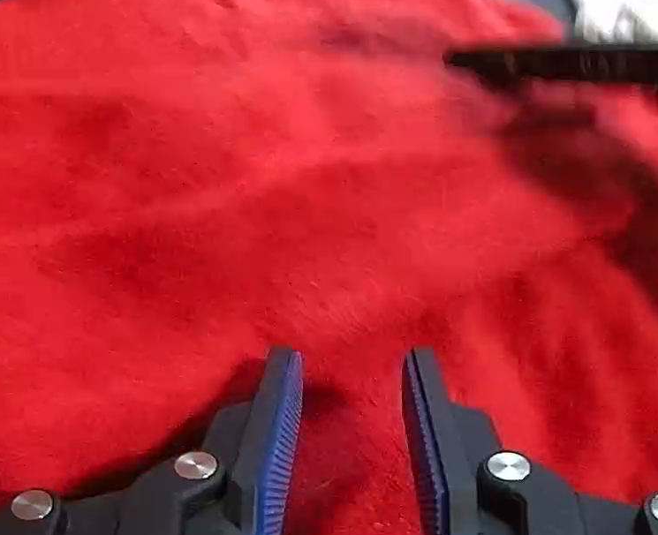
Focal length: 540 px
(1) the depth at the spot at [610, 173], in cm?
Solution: Around 21.2cm.
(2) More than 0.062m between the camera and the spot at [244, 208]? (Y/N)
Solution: Y.
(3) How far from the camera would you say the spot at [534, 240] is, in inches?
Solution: Maybe 7.0in.
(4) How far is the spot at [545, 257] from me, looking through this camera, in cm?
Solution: 17.7cm, roughly.
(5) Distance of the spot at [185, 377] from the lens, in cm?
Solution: I'd estimate 12.0cm.
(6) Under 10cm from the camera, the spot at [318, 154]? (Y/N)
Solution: N.
